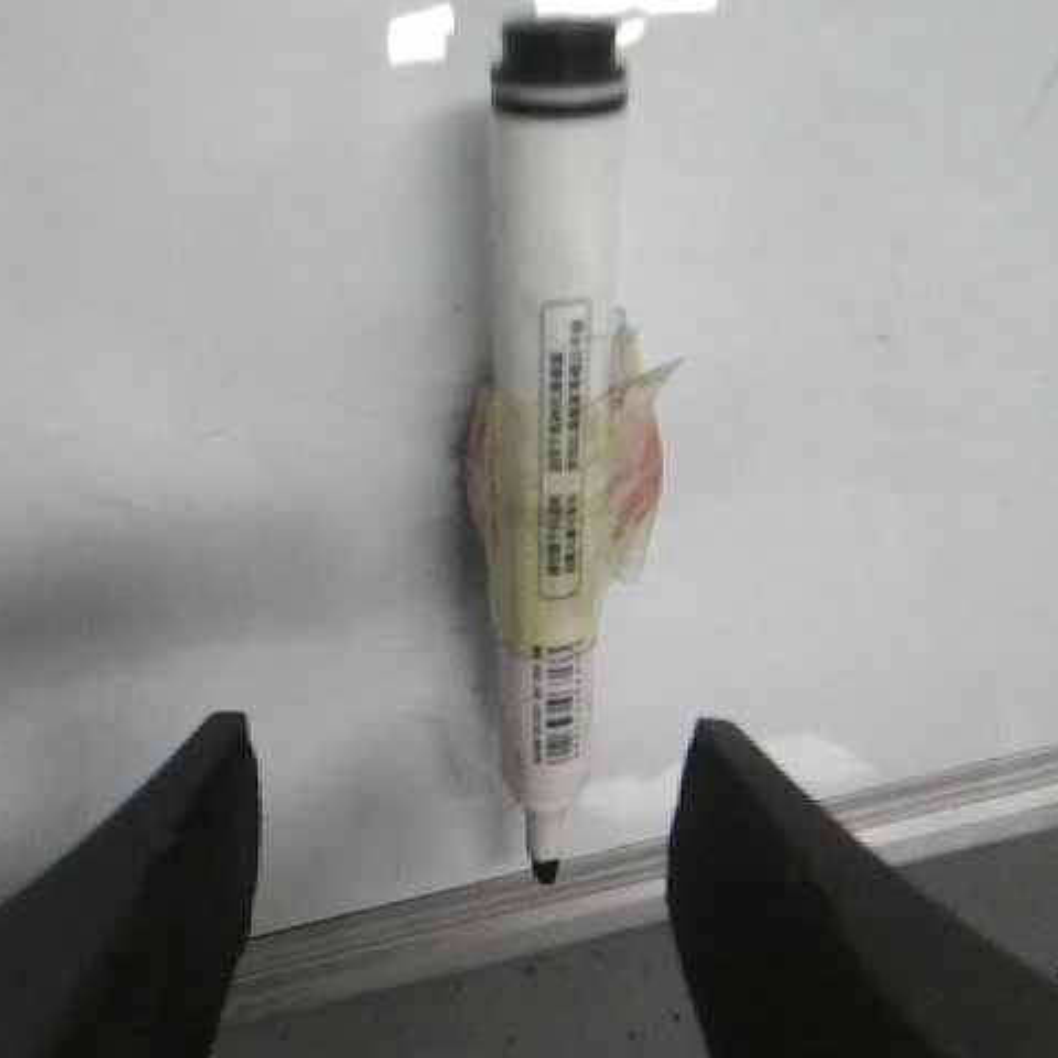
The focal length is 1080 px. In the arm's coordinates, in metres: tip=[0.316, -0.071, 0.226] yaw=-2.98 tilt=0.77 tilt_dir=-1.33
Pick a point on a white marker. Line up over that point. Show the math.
White marker: pixel (558, 82)
Going straight down, the gripper lands at: (487, 869)
Offset right in the image: about 0.010 m
Offset up in the image: about 0.071 m
Image right, in the arm's axes = (cos(yaw), sin(yaw)) = (cos(-2.98), sin(-2.98)) = (-0.987, -0.161)
Image up, in the arm's axes = (-sin(yaw), cos(yaw)) = (0.161, -0.987)
Move = offset right * image right + offset up * image up = 0.010 * (-0.987, -0.161) + 0.071 * (0.161, -0.987) = (0.002, -0.072) m
Goal = tip + move = (0.316, -0.071) + (0.002, -0.072) = (0.318, -0.143) m
Length of the move = sqrt(0.002^2 + (-0.072)^2) = 0.072 m
Lined up already (within 0.02 m)? 0.072 >= 0.02, so no
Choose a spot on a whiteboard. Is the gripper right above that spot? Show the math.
Whiteboard: pixel (126, 285)
Going straight down, the gripper lands at: (487, 869)
Offset right in the image: about -0.050 m
Offset up in the image: about 0.069 m
Image right, in the arm's axes = (cos(yaw), sin(yaw)) = (cos(-2.98), sin(-2.98)) = (-0.987, -0.161)
Image up, in the arm's axes = (-sin(yaw), cos(yaw)) = (0.161, -0.987)
Move = offset right * image right + offset up * image up = -0.050 * (-0.987, -0.161) + 0.069 * (0.161, -0.987) = (0.060, -0.060) m
Goal = tip + move = (0.316, -0.071) + (0.060, -0.060) = (0.376, -0.131) m
Length of the move = sqrt(0.060^2 + (-0.060)^2) = 0.085 m
Lined up (within 0.02 m)? 0.085 >= 0.02, so no
